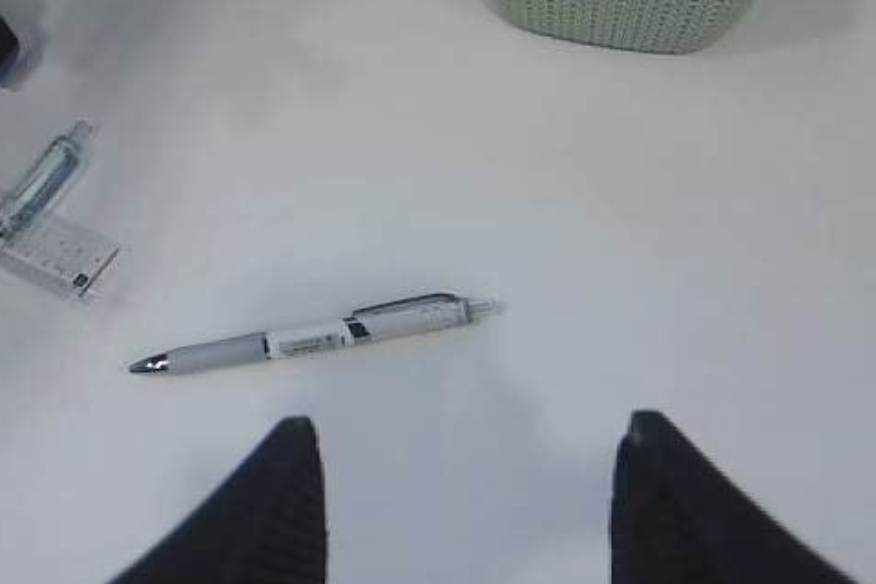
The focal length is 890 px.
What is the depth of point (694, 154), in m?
0.414
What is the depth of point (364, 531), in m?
0.338
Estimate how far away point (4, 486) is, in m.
0.348
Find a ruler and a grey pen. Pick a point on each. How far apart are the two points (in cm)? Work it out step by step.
Ruler: at (61, 258), depth ≈ 38.9 cm
Grey pen: at (435, 312), depth ≈ 36.8 cm
Difference across the image ≈ 16.4 cm
Depth difference = 38.9 - 36.8 = 2.1 cm
Straight-line distance = √(difference across the image² + depth difference²) = √(16.4² + 2.1²) = 16.5 cm
